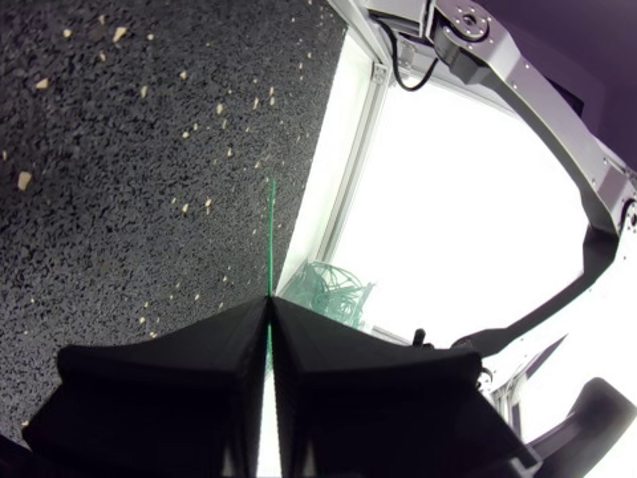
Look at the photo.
| distance from camera to the spot at pixel [431, 59] | 21 in |
| farther object (the spot at pixel [349, 120] | the spot at pixel [163, 101]) | The spot at pixel [349, 120] |
| the spot at pixel [179, 173] depth (from camera) | 5 in |
| the spot at pixel [39, 306] depth | 3 in |
| Distance (the spot at pixel [431, 59], the spot at pixel [179, 173]) | 24 in |
| greater camera distance (the spot at pixel [467, 266], the spot at pixel [279, 90]) | The spot at pixel [467, 266] |
